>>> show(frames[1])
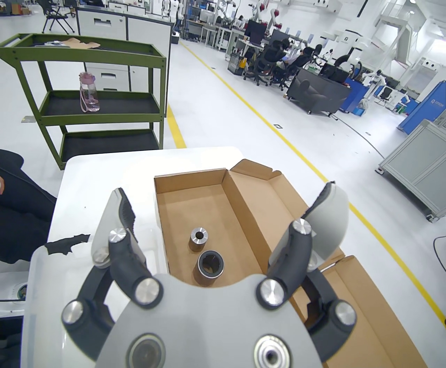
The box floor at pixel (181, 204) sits 45.9 centimeters from the camera.
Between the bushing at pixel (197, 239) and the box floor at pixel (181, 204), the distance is 11.8 centimeters.
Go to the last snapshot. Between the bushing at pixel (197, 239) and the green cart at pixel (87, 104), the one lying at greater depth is the green cart.
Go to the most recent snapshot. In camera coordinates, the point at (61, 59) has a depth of 64.7 centimeters.
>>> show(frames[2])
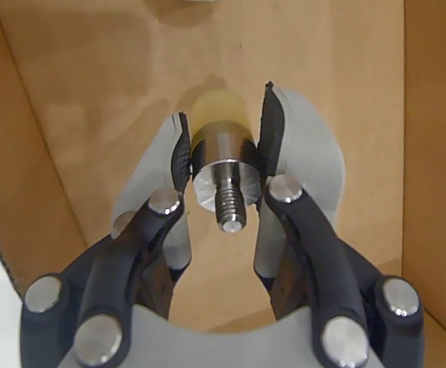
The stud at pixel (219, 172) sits 10.7 centimeters from the camera.
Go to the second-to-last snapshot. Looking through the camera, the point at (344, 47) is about 250.6 centimeters away.
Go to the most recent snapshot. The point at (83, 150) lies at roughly 16.3 centimeters from the camera.
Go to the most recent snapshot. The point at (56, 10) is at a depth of 13.1 centimeters.
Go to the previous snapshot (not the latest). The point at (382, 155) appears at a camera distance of 255.8 centimeters.
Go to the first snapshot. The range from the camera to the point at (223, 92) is 275.8 centimeters.
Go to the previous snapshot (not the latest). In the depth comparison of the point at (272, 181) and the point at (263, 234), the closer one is the point at (263, 234).
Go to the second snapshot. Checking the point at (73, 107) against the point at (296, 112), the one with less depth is the point at (296, 112).
